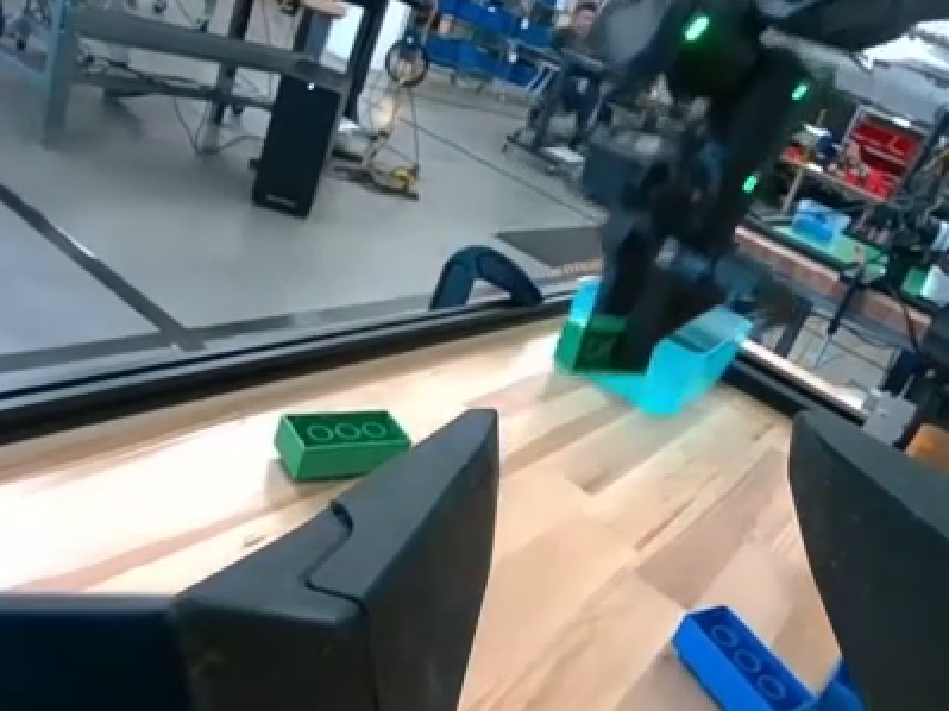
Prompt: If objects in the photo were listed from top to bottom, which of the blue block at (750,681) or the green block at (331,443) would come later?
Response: the blue block

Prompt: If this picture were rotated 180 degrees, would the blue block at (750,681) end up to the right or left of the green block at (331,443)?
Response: left

